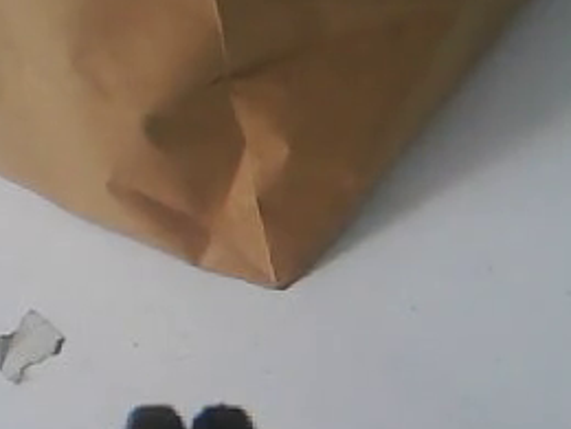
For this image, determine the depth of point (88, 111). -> The depth is 0.289 metres.
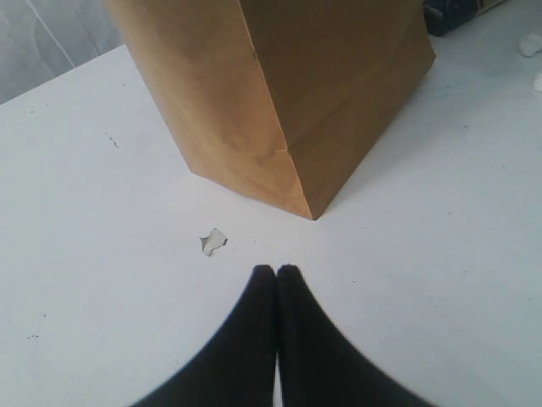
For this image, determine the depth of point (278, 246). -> The depth is 0.298 metres.
